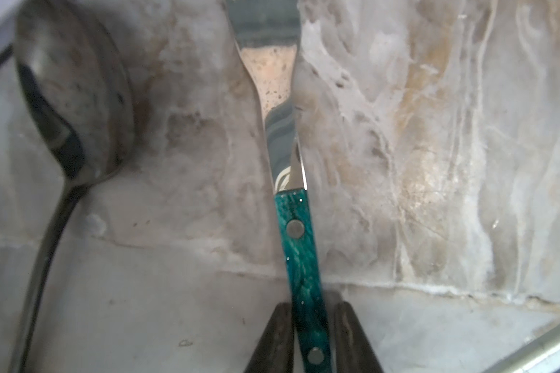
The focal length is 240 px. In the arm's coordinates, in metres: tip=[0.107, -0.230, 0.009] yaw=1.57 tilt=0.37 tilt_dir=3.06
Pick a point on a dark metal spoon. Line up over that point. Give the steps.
Dark metal spoon: at (74, 86)
Going straight down, the gripper lands at: (316, 314)
Gap right in the picture ≈ -0.068 m
Gap up in the picture ≈ 0.078 m
Picture right, in the arm's axes = (cos(yaw), sin(yaw)) = (cos(1.57), sin(1.57)) = (0.001, 1.000)
Picture up, in the arm's axes = (-sin(yaw), cos(yaw)) = (-1.000, 0.001)
Move = gap right × picture right + gap up × picture up = -0.068 × (0.001, 1.000) + 0.078 × (-1.000, 0.001) = (-0.078, -0.068) m
Goal = tip + move = (0.107, -0.230) + (-0.078, -0.068) = (0.029, -0.298) m
Distance to move = √((-0.078)² + (-0.068)²) = 0.103 m
Already lined up (within 0.02 m)? 0.103 ≥ 0.02, so no
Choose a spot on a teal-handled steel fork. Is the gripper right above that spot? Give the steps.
Teal-handled steel fork: at (267, 75)
Going straight down, the gripper lands at: (316, 314)
Gap right in the picture ≈ -0.016 m
Gap up in the picture ≈ 0.084 m
Picture right, in the arm's axes = (cos(yaw), sin(yaw)) = (cos(1.57), sin(1.57)) = (0.001, 1.000)
Picture up, in the arm's axes = (-sin(yaw), cos(yaw)) = (-1.000, 0.001)
Move = gap right × picture right + gap up × picture up = -0.016 × (0.001, 1.000) + 0.084 × (-1.000, 0.001) = (-0.084, -0.016) m
Goal = tip + move = (0.107, -0.230) + (-0.084, -0.016) = (0.023, -0.246) m
Distance to move = √((-0.084)² + (-0.016)²) = 0.086 m
Lined up (within 0.02 m)? 0.086 ≥ 0.02, so no
